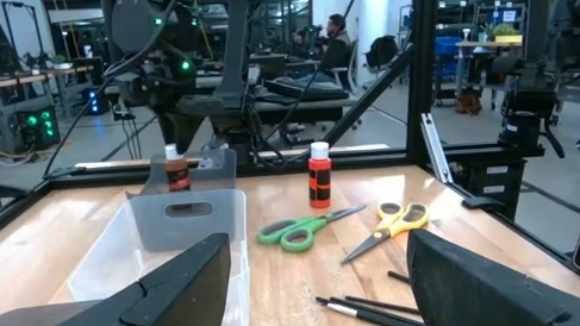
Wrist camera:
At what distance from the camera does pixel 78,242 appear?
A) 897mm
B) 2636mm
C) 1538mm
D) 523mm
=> D
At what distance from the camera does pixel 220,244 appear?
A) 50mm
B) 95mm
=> B
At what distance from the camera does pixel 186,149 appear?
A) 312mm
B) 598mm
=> B
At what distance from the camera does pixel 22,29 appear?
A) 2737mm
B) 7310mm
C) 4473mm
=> C
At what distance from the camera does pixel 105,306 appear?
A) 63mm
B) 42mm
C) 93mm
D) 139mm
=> A
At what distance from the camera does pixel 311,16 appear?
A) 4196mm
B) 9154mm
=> A
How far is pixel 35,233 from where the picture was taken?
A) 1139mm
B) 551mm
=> B
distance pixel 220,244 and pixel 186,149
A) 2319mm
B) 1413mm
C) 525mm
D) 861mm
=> C
